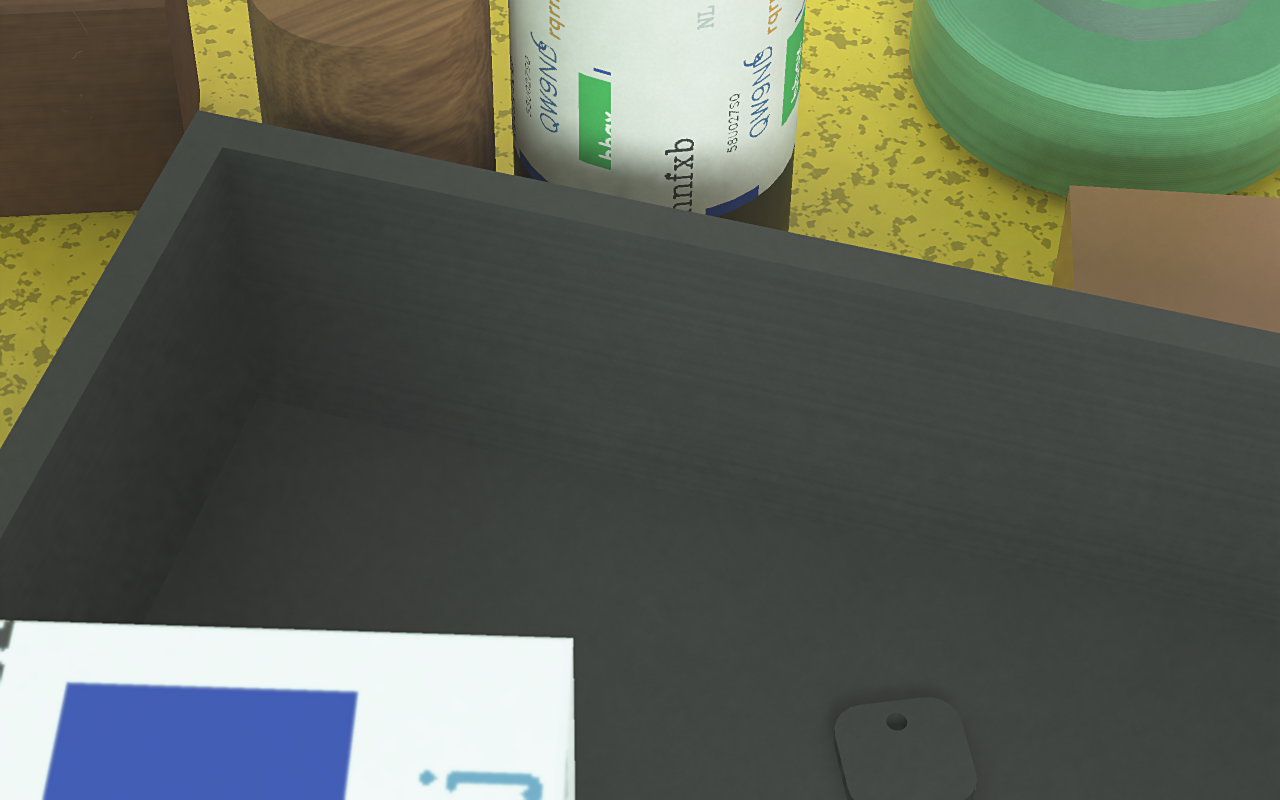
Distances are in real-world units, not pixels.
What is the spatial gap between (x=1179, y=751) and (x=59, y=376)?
8.65 inches

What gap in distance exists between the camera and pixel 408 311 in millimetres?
540

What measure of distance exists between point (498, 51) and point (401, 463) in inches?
5.25

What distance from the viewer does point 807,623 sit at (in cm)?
53.6

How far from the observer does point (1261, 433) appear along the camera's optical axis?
49.9 centimetres

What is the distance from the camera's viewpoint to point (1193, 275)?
0.545 meters

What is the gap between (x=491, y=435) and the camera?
0.561m

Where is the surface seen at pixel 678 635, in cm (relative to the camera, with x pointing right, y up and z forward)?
(0.8, -4.6, 53.4)

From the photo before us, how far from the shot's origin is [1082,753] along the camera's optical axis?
0.516 metres

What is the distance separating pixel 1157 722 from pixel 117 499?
7.93 inches

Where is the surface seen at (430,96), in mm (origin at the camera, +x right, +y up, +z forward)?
(-41, 60, 539)

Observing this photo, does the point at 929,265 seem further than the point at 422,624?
No

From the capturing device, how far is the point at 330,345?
55.5 centimetres

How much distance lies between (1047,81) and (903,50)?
64 mm

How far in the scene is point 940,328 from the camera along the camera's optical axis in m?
0.502

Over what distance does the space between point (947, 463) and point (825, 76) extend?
0.150 metres

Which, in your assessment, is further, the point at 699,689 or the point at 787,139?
the point at 787,139

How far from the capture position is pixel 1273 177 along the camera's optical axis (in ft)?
2.057

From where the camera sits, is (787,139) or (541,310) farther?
(787,139)

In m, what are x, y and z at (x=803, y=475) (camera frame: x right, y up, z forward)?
(0.033, -0.015, 0.543)

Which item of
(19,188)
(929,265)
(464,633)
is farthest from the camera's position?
(19,188)

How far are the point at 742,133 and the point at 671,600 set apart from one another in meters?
0.094

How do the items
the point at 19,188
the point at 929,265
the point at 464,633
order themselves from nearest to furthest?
the point at 929,265
the point at 464,633
the point at 19,188
